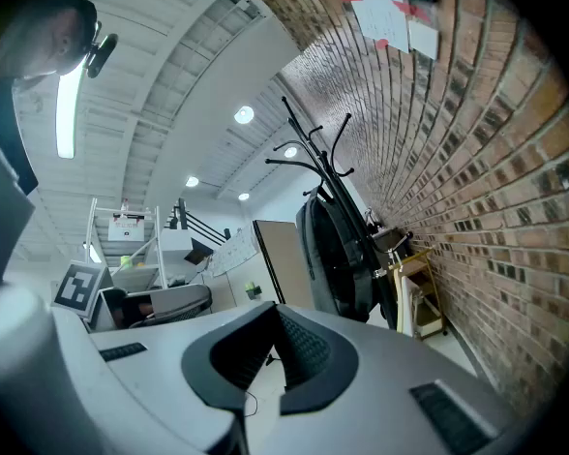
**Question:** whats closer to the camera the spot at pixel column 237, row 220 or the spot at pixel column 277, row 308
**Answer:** spot at pixel column 277, row 308

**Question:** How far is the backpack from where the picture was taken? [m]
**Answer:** 0.43

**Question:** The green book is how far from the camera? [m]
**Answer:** green book not found

